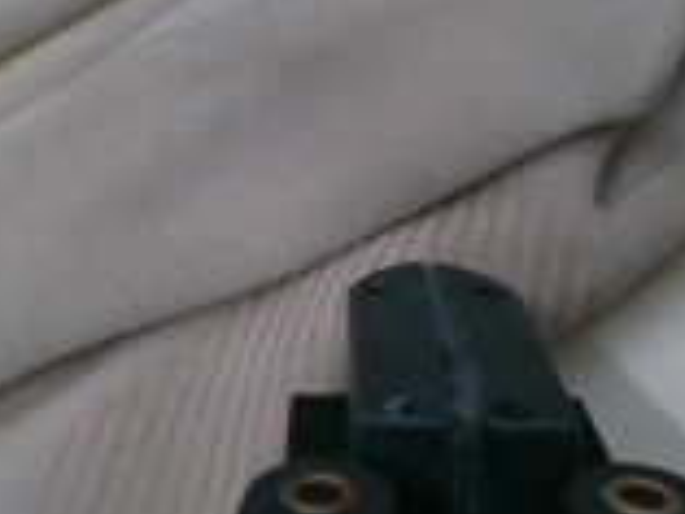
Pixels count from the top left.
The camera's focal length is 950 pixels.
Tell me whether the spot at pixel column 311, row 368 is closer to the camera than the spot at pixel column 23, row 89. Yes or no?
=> Yes
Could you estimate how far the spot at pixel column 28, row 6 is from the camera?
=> Roughly 16.1 cm from the viewpoint.
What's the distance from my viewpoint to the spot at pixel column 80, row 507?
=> Somewhere near 9.7 cm.
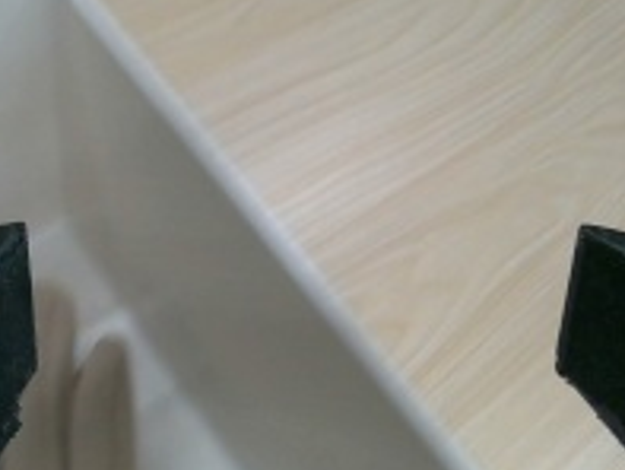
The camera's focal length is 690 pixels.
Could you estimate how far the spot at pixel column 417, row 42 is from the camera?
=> Roughly 41.0 cm from the viewpoint.
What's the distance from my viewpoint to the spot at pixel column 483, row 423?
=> Somewhere near 31.1 cm.
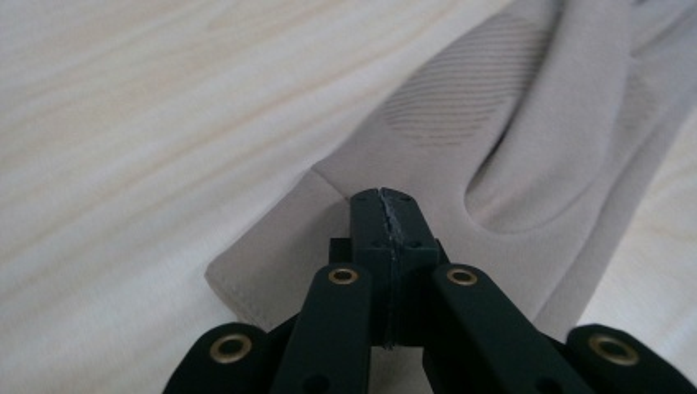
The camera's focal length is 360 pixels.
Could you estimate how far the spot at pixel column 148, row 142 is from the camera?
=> Roughly 12.8 cm from the viewpoint.
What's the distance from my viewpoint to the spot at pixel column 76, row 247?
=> Somewhere near 11.2 cm.
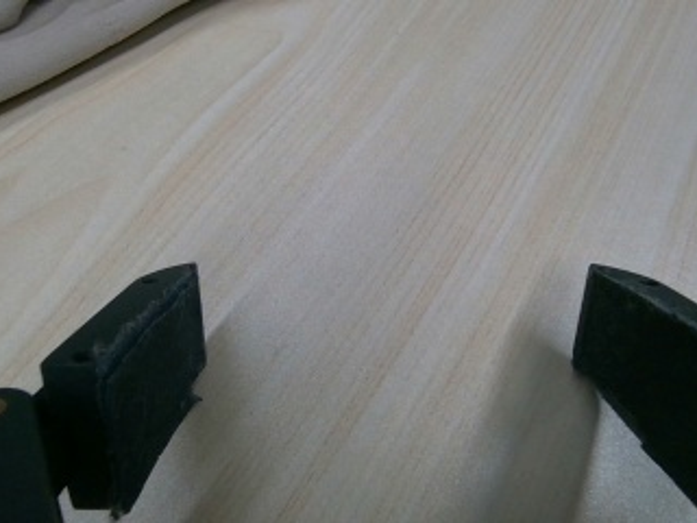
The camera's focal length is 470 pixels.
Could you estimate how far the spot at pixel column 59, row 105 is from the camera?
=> Roughly 13.8 cm from the viewpoint.
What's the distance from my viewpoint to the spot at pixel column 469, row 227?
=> Somewhere near 12.0 cm.
